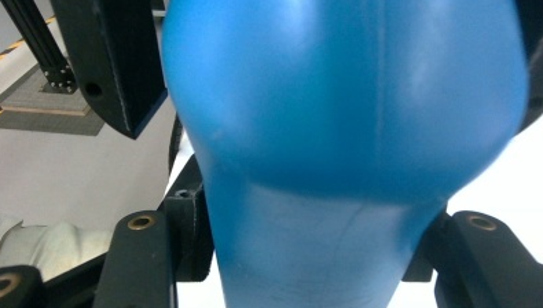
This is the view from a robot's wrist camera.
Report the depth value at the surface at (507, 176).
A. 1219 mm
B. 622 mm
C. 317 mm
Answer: C. 317 mm
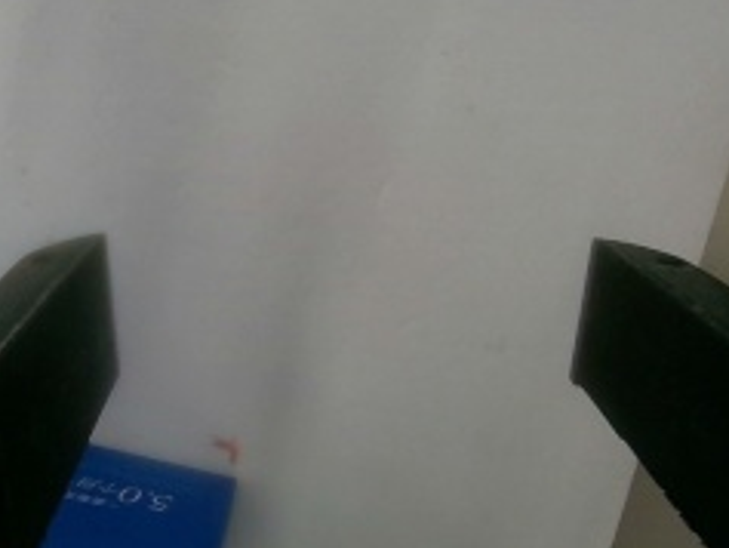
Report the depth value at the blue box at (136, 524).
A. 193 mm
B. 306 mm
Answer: A. 193 mm
